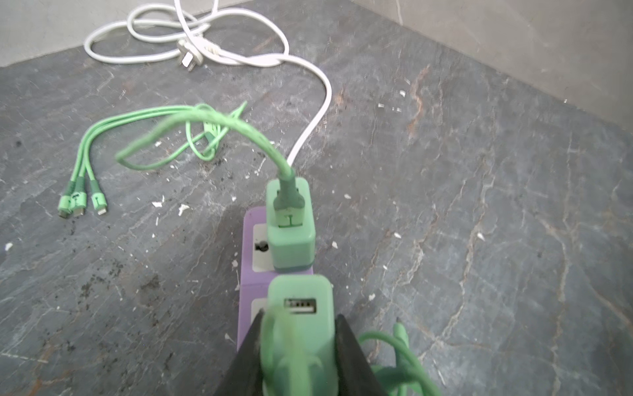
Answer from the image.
What is the distance between the surface at (145, 41) and the surface at (103, 194), measured point to point, in cm? Use a full sentence.
Answer: Measured point to point, the surface at (145, 41) and the surface at (103, 194) are 27.5 cm apart.
Would you say the surface at (145, 41) or the surface at (237, 271) is farther from the camera? Use a full sentence.
Answer: For the surface at (145, 41) versus the surface at (237, 271), the deeper object is the surface at (145, 41).
Tell me the distance from the viewpoint to the surface at (238, 25). Measure in cm. Use a full sentence.
Answer: The camera's distance to the surface at (238, 25) comes out to 39.7 cm.
Give me the direct distance from the surface at (238, 25) to the surface at (60, 108). Measure in cm. Use a full sentence.
Answer: In the real scene, the surface at (238, 25) and the surface at (60, 108) are separated by 28.9 cm, point to point.
Distance of the surface at (185, 68) from the lens, in cm? Use a full sentence.
Answer: From the viewpoint of this photo, the surface at (185, 68) is 32.2 cm away.
Relative to the camera, is the surface at (60, 108) nearer than the surface at (103, 194)? True or false?
Answer: False
